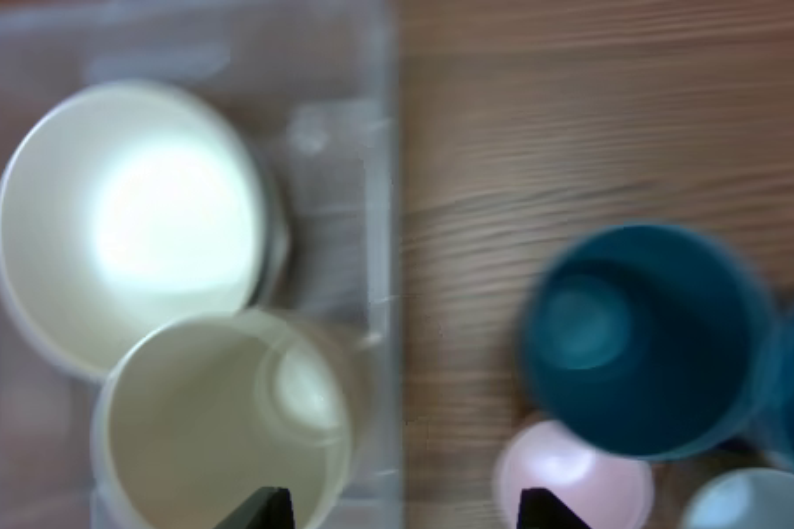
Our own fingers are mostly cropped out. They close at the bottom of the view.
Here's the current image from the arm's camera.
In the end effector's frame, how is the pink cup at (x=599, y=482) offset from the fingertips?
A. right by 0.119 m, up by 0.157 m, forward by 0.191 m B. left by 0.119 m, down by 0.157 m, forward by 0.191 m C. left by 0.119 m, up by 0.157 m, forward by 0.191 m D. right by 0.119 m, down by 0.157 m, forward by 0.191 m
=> D
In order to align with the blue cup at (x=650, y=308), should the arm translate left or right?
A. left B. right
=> B
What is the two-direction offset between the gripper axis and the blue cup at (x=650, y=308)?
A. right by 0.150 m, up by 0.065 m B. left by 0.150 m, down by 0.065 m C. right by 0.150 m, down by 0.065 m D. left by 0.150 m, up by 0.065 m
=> C
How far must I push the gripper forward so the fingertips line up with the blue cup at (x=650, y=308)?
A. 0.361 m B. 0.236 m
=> B
